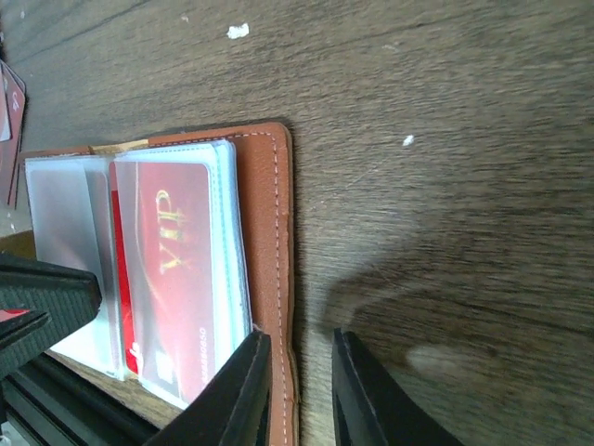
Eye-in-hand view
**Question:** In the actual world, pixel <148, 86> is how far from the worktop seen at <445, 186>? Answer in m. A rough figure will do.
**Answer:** Roughly 0.11 m

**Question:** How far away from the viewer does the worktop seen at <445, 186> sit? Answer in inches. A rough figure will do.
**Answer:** Roughly 3 in

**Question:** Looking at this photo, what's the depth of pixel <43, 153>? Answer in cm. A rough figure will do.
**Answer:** Roughly 20 cm

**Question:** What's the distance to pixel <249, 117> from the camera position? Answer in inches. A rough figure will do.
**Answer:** Roughly 4 in

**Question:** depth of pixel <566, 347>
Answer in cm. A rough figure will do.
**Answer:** Roughly 7 cm

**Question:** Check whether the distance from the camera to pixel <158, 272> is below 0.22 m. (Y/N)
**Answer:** Y

